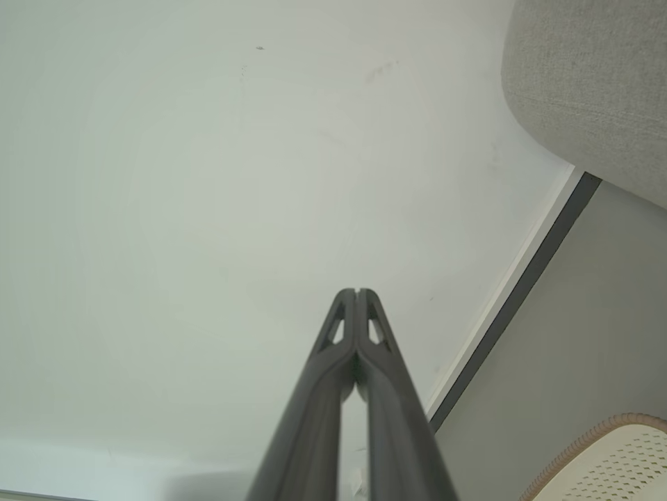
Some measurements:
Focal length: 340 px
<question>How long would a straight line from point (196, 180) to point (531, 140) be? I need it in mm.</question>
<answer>547mm</answer>
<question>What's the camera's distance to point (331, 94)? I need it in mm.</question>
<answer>511mm</answer>
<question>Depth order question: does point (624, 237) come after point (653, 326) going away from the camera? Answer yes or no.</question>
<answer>yes</answer>
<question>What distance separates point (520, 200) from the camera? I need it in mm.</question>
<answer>595mm</answer>
